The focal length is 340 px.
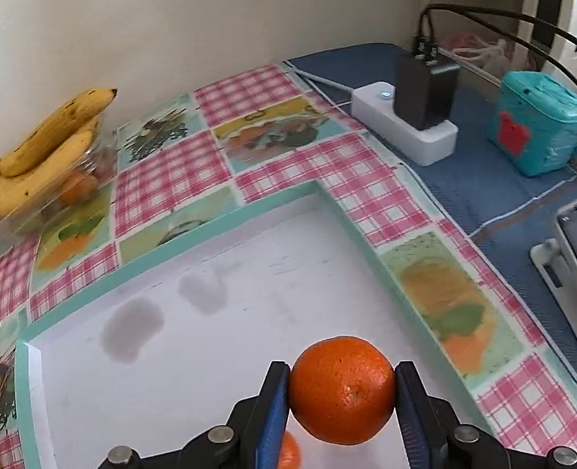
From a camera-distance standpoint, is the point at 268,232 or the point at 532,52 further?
the point at 532,52

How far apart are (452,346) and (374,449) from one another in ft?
0.260

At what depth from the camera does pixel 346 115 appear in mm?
342

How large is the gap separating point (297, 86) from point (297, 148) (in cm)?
14.4

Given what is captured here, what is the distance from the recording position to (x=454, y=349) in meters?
0.179

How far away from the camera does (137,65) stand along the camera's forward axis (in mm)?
394

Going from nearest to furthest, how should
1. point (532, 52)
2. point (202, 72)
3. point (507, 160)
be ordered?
point (507, 160) < point (532, 52) < point (202, 72)

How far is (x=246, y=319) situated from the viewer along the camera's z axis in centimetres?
21.5

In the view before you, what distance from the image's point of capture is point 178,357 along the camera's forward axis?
0.206 metres

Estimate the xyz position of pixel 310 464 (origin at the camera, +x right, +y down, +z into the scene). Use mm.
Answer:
(8, 123, 153)

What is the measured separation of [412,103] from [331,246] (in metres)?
0.145

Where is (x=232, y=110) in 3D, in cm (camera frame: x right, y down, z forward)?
(-7.1, -15.2, 39.1)

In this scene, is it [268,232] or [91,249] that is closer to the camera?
[268,232]

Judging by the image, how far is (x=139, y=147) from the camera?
15.22 inches

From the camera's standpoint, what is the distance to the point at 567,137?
0.217 metres

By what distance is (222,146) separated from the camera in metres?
0.337

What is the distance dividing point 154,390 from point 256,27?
1.501ft

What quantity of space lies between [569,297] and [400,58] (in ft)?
0.749

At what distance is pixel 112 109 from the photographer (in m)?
0.417

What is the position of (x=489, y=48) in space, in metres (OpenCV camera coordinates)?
(0.282, -0.295, 0.389)

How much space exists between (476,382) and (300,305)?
0.399ft

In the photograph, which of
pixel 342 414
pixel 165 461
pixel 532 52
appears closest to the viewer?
pixel 165 461

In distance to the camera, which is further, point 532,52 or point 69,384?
point 532,52
